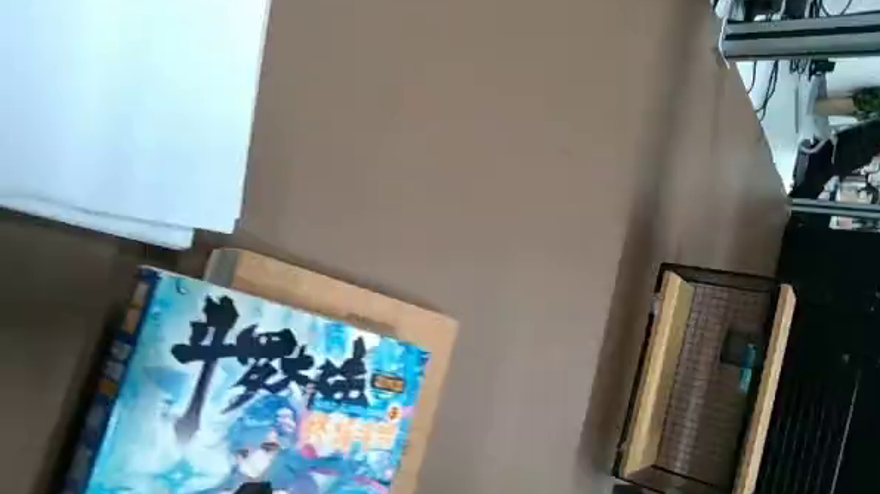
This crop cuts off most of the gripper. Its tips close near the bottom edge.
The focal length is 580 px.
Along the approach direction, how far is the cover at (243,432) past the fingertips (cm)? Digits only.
6.8

